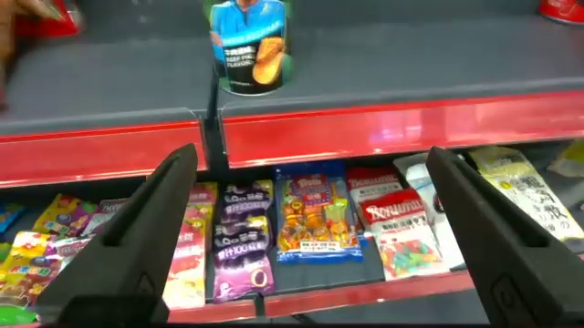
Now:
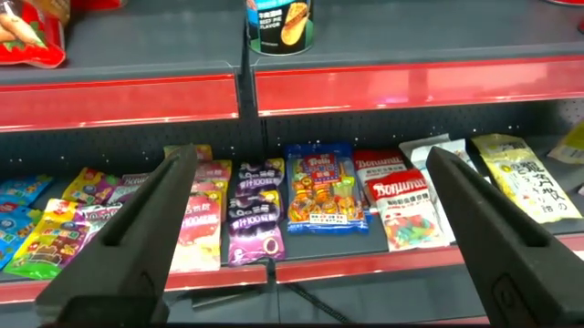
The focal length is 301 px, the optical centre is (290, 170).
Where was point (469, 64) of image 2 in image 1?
[471, 101]
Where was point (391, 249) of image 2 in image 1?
[388, 277]
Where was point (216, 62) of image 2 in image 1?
[178, 106]
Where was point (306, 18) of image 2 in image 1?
[281, 53]
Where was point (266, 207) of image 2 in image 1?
[254, 234]
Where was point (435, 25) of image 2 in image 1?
[431, 53]
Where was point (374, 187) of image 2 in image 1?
[368, 209]
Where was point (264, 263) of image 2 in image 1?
[252, 298]
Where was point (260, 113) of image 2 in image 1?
[231, 164]
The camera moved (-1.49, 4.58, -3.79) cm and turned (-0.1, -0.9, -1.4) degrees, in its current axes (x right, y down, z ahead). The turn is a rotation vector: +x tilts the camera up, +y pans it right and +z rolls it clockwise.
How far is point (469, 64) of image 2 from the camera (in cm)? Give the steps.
In image 1: (471, 101)
Lens distortion: small
Corrected for the turn = (471, 101) rotated by (0.1, 0.9, 1.4) degrees = (479, 104)
Parallax in y = 104 - 64 = 40 px
Pixels from centre = 104 - 170 = -66 px
Depth = (focal length · move down - pixels from centre · move ahead) / parallax = (301 · 4.58 - (-66) · (-3.79)) / 40 = (1378.58 - 250.14) / 40 = 1128.44 / 40 = 28.2 cm
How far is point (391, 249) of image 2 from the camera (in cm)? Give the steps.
In image 1: (388, 277)
Lens distortion: small
Corrected for the turn = (388, 277) rotated by (0.1, 0.9, 1.4) degrees = (391, 279)
Parallax in y = 279 - 249 = 30 px
Pixels from centre = 279 - 170 = 109 px
Depth = (focal length · move down - pixels from centre · move ahead) / parallax = (301 · 4.58 - 109 · (-3.79)) / 30 = (1378.58 - (-413.11)) / 30 = 1791.69 / 30 = 59.7 cm
